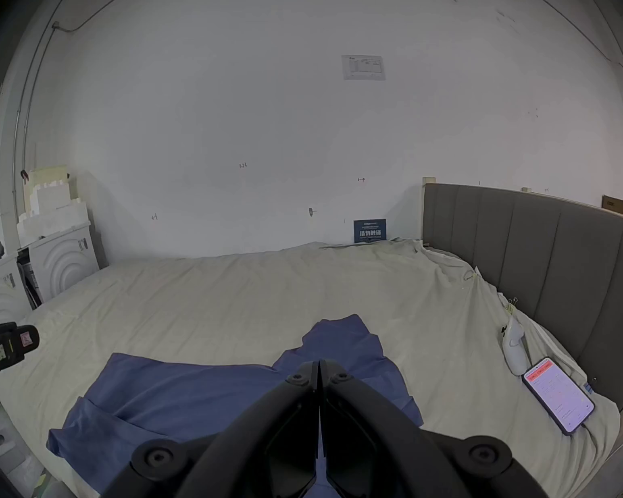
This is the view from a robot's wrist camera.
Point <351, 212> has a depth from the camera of 118.7 cm.
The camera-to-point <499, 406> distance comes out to 21.7 cm.
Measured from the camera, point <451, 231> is 77.3 cm away.
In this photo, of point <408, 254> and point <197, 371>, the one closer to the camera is point <197, 371>.
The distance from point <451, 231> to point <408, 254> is 19.8 cm.
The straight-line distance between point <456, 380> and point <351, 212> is 98.3 cm.
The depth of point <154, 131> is 107.4 cm.
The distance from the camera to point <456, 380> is 29.5 cm.
